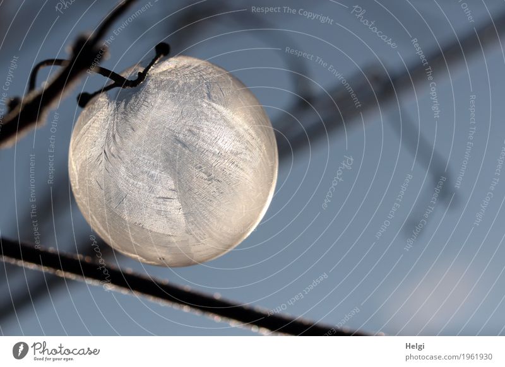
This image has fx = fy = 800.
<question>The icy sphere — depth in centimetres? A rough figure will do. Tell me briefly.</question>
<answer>The icy sphere sits about 13 cm away.</answer>
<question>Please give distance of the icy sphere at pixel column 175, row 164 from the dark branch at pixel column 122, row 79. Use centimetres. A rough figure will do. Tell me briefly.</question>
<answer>They're about 2 cm apart.</answer>
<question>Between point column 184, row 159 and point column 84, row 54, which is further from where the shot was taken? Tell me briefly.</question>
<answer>Farther: point column 84, row 54</answer>
